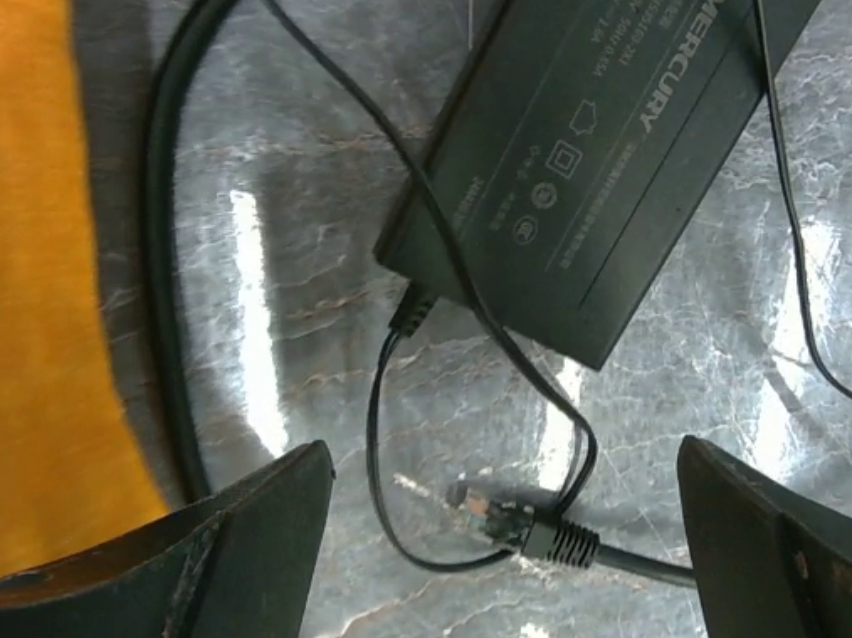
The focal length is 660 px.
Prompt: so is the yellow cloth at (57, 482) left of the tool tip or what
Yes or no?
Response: Yes.

